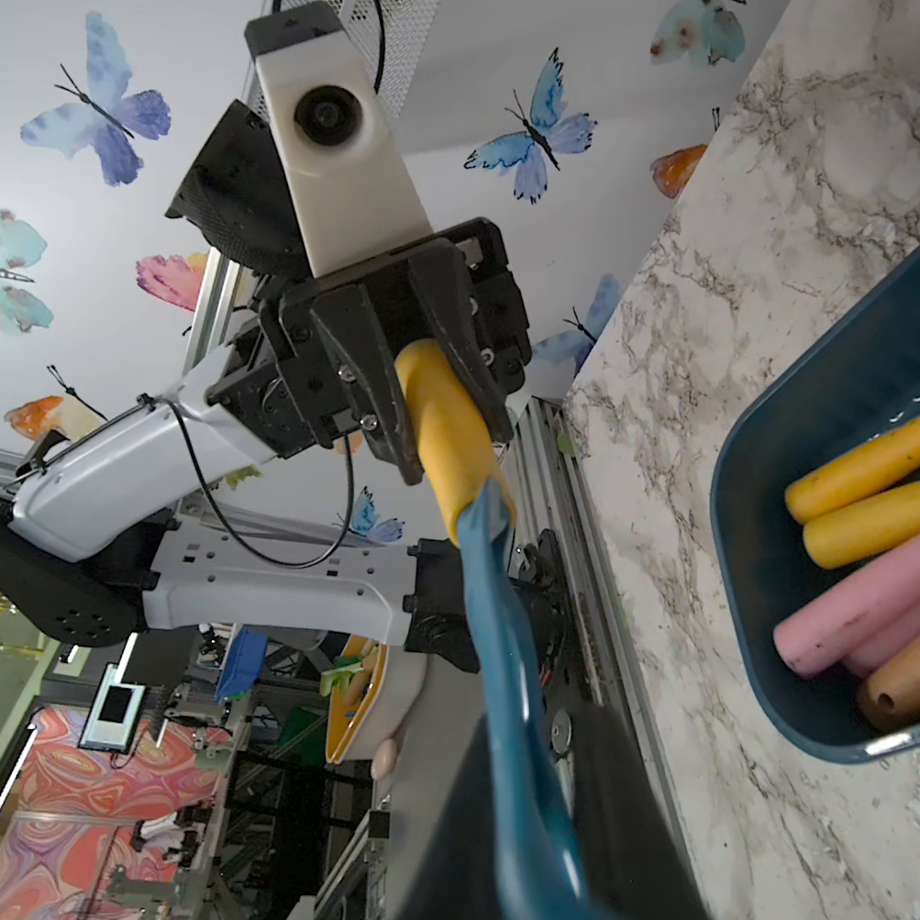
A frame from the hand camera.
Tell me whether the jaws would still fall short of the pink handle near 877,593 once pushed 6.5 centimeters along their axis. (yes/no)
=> Yes
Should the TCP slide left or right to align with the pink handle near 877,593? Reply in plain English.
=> The pink handle near 877,593 lies to the gripper's right.
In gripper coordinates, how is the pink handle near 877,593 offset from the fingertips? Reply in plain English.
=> It's 14.8 centimeters right, 10.0 centimeters down and 14.1 centimeters forward.
